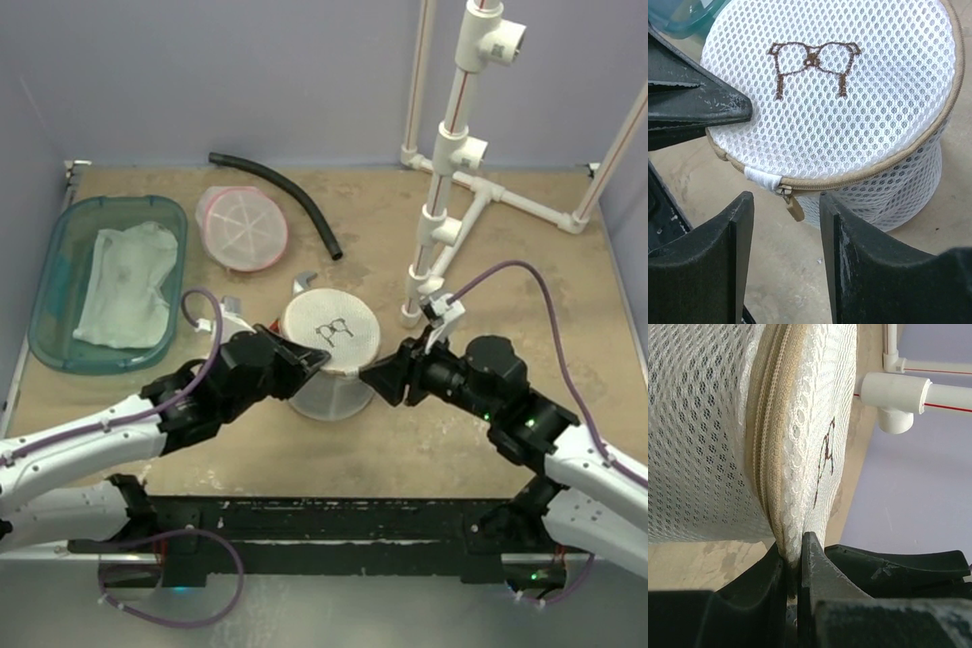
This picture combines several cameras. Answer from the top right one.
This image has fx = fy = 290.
Measure how far the brown bra motif at column 811, row 61 is from the gripper's fingertips. Report lengths in centimeters. Answer in JSON.
Answer: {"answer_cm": 8.5}
